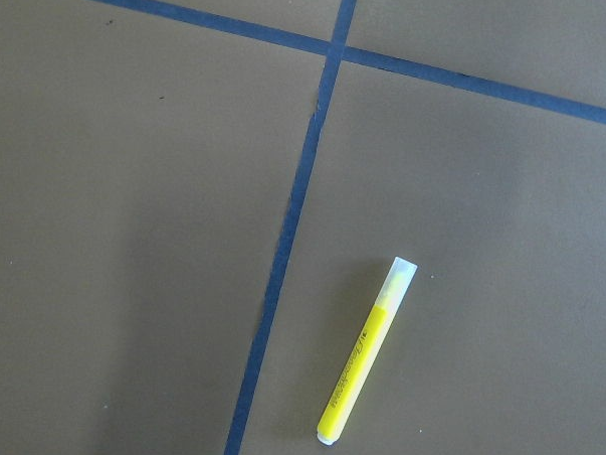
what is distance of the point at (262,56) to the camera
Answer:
About 32cm.
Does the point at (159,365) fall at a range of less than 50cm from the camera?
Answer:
Yes.
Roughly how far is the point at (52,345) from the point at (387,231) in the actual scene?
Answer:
About 25cm.
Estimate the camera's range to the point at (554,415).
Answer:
About 31cm.
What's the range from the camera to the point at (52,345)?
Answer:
About 33cm.
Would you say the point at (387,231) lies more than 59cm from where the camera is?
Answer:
No.
